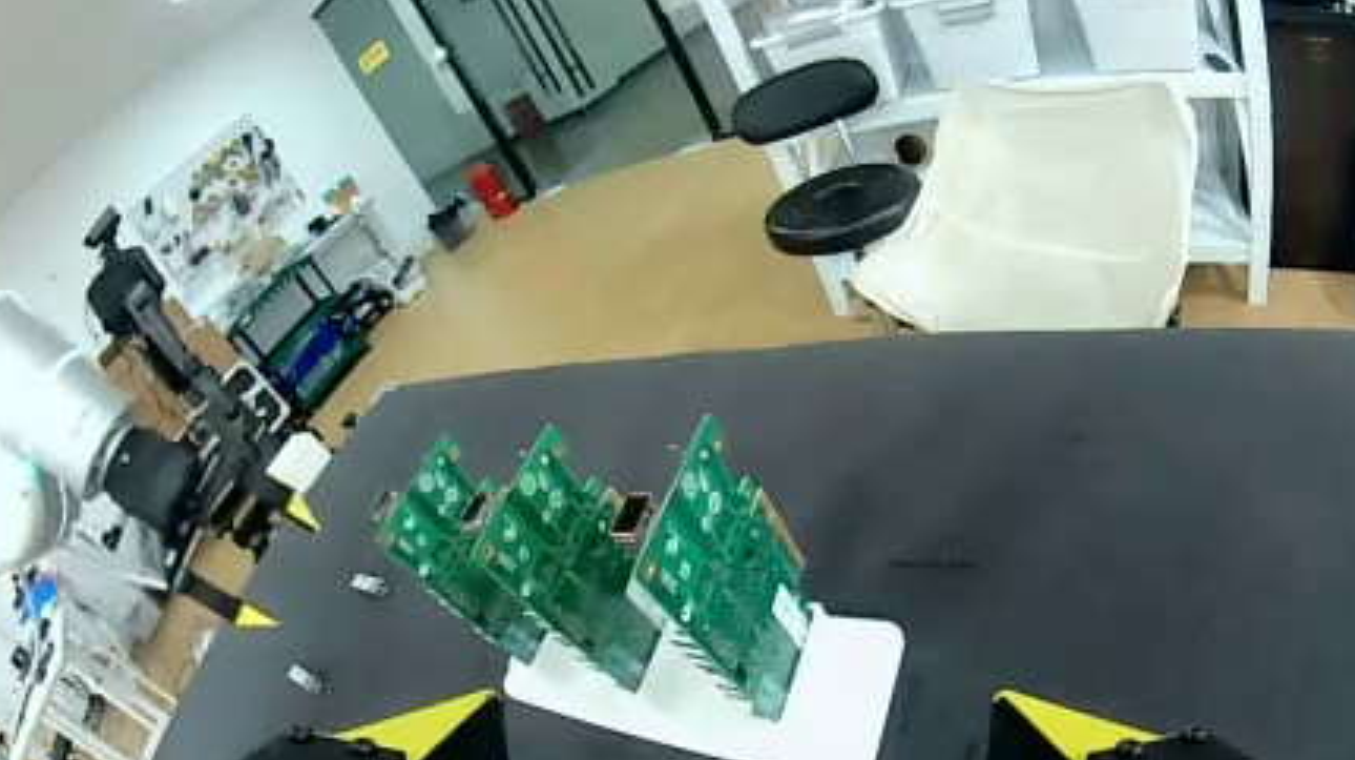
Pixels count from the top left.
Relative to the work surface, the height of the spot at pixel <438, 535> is 0.119 m.
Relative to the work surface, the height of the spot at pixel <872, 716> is 0.000 m.
